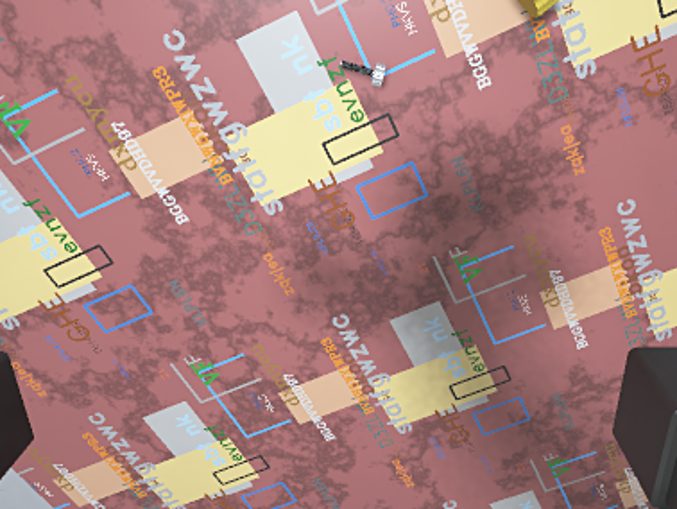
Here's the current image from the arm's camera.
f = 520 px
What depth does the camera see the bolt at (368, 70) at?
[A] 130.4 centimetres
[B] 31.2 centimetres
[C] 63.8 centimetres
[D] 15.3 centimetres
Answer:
B
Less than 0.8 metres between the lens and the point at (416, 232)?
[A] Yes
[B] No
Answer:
A
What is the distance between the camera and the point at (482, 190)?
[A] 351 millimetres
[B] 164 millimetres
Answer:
A
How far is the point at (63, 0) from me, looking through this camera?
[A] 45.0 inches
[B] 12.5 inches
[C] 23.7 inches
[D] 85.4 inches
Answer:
B
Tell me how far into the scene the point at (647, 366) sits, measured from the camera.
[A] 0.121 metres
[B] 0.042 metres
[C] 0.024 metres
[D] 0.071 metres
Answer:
D
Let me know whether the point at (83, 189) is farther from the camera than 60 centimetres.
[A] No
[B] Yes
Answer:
A
